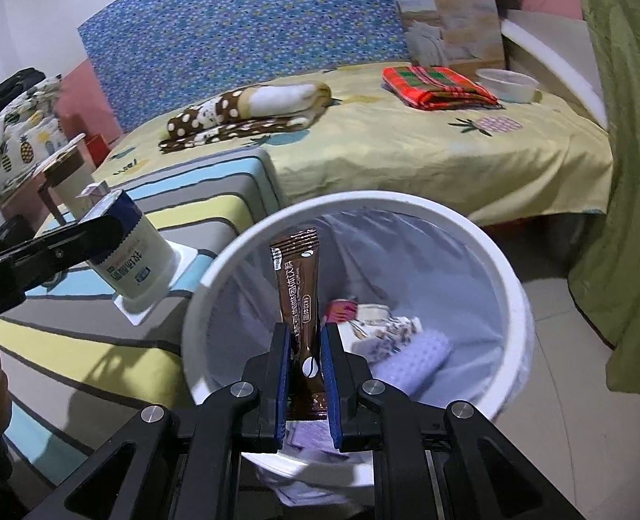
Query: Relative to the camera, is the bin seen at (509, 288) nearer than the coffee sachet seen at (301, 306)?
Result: No.
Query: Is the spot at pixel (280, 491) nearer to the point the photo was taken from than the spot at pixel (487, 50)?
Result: Yes.
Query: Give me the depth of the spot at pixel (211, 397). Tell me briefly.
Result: Maybe 7.1 cm.
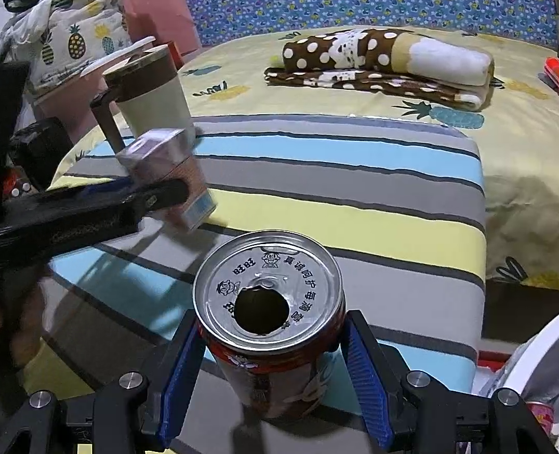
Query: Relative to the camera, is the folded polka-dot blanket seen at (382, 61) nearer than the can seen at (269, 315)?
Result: No.
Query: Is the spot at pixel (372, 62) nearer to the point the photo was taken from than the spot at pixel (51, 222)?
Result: No.
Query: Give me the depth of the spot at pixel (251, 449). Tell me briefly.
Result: Maybe 13.0 cm.
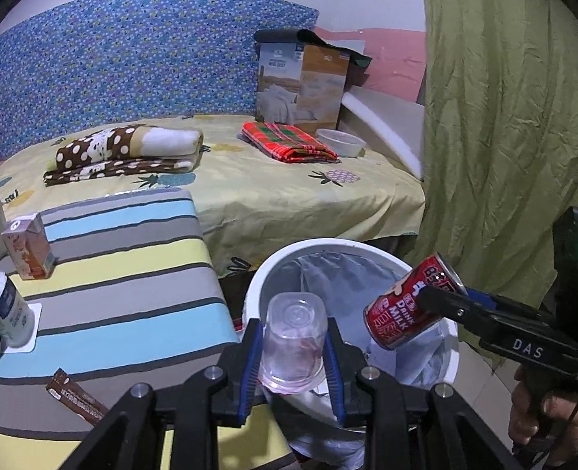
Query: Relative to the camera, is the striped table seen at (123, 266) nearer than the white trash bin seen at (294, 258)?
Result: Yes.
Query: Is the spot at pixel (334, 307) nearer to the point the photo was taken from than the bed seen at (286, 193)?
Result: Yes.
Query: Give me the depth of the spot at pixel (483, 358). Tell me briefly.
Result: Maybe 77.4 cm.
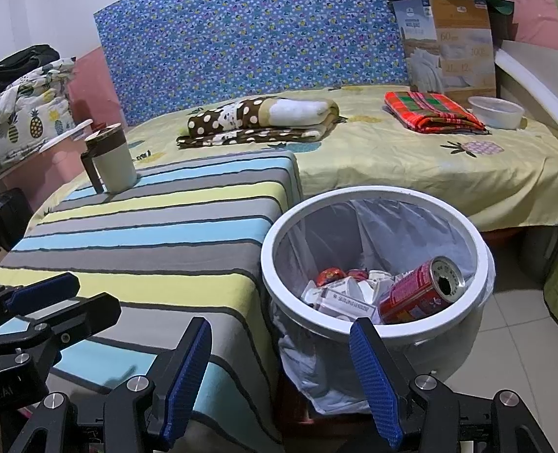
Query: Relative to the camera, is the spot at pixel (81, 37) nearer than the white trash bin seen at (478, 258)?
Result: No.
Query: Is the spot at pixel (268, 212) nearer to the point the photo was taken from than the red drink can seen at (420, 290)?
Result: No.
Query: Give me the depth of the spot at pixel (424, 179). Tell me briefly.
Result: Maybe 61.6 cm.
